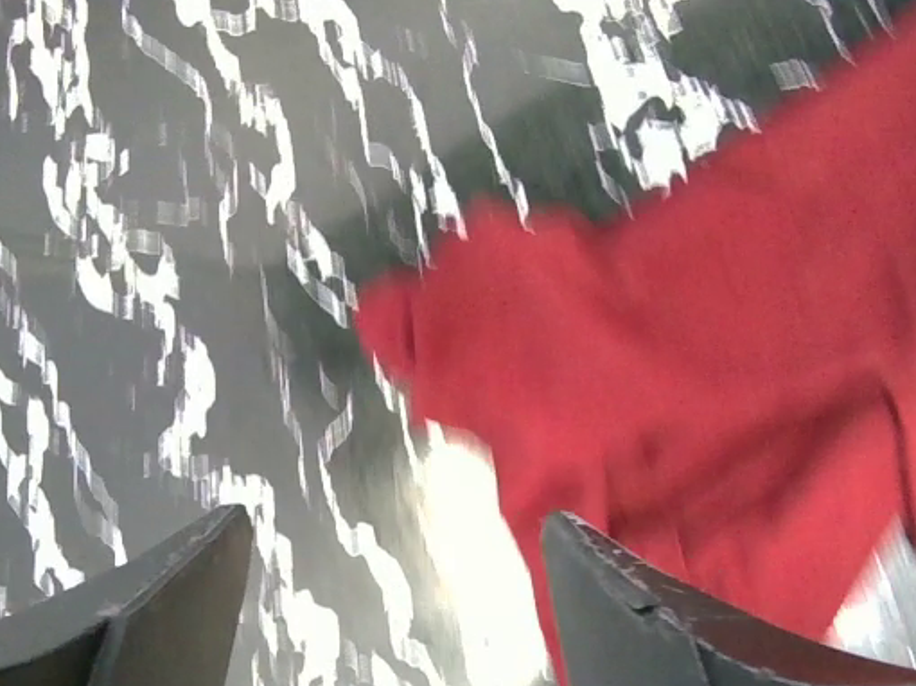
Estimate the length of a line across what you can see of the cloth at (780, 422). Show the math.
True size ≈ 19.7 cm
Opposite edges: (676, 187), (852, 584)
Size in the image = √((852 - 676)² + (584 - 187)²) = 434 px
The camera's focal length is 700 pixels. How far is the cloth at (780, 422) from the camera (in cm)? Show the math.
Distance from the camera = focal length × true size / size in the image = 700 × 19.7 / 434 = 31.8 cm
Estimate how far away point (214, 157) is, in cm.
34.7
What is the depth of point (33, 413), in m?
0.395
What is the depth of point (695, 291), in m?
0.310
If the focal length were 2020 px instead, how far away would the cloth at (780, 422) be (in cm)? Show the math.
Distance from the camera = focal length × true size / size in the image = 2020 × 19.7 / 434 = 91.7 cm
